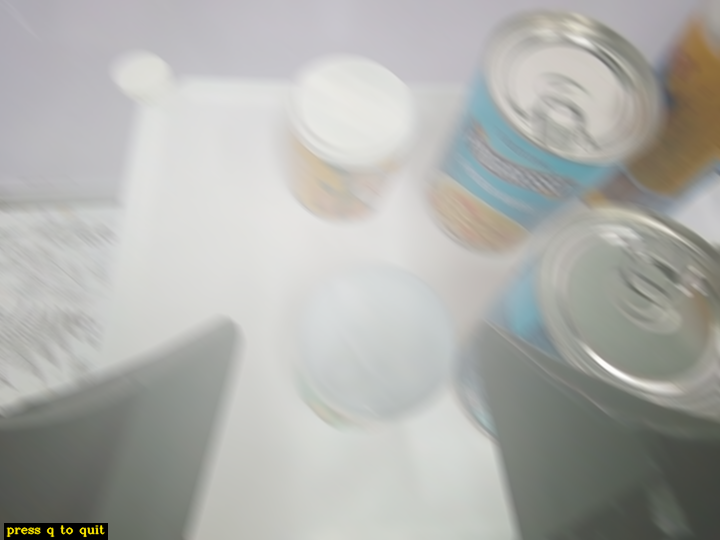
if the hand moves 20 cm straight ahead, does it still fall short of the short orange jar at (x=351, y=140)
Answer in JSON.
{"value": false}

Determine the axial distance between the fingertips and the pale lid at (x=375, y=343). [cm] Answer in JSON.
{"value_cm": 1.4}

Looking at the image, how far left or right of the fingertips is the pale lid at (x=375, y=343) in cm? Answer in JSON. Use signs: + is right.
{"right_cm": 0.9}

